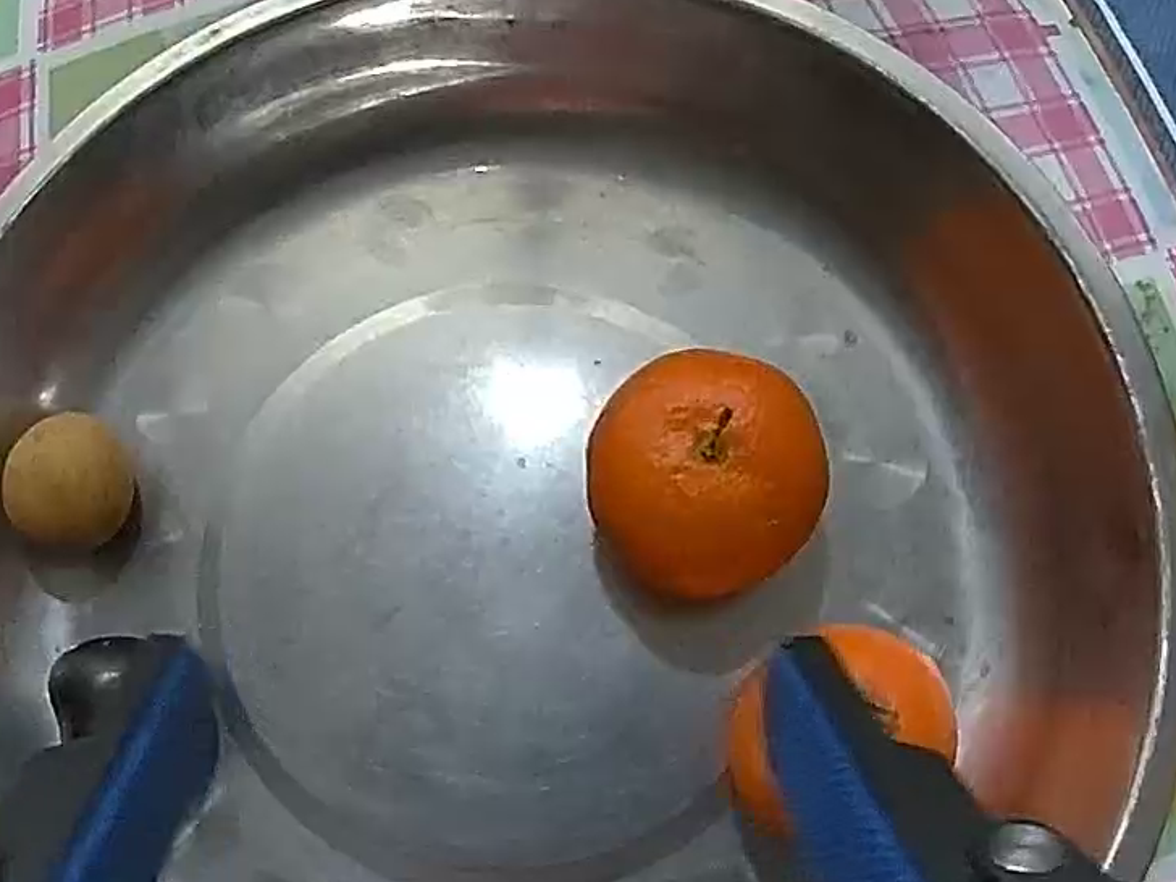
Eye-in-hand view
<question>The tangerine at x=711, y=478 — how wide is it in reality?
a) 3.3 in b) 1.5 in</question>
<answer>b</answer>
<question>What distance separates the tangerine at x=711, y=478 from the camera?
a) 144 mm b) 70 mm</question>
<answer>a</answer>
